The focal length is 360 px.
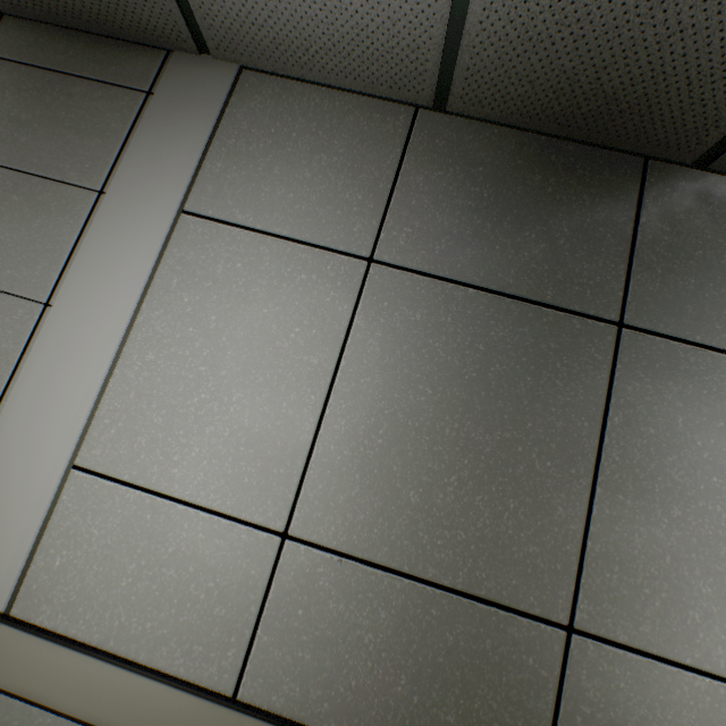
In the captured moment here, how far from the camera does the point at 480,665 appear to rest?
3.58 feet

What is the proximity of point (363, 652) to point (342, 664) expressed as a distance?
7 centimetres

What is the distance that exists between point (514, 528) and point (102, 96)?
2.31m

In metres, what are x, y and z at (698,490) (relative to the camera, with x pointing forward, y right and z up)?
(1.17, 1.08, -0.41)

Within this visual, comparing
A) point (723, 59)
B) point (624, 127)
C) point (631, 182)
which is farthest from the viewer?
point (631, 182)

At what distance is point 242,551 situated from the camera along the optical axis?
117 centimetres

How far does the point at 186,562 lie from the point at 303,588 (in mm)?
387

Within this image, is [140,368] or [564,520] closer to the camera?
[564,520]

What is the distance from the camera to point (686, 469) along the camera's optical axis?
1.18 meters

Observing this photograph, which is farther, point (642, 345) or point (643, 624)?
point (642, 345)

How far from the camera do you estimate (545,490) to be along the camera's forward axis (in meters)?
1.18

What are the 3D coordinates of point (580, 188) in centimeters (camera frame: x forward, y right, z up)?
(139, 83, 67)

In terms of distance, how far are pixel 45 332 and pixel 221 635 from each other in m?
1.20

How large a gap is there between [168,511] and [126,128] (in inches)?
59.9

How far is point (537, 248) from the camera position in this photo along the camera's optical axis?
4.43 ft

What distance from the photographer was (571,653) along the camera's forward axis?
1090 mm

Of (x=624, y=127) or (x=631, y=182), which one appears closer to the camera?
(x=624, y=127)

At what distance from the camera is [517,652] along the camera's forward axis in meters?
1.09

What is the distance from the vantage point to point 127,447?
125 centimetres

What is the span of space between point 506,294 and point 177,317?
3.96 feet

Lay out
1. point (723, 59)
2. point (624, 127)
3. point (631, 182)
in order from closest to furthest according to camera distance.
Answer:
point (723, 59), point (624, 127), point (631, 182)

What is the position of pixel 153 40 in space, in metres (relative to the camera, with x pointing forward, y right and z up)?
(1.52, -0.88, 1.35)

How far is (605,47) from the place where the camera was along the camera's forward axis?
1095 millimetres
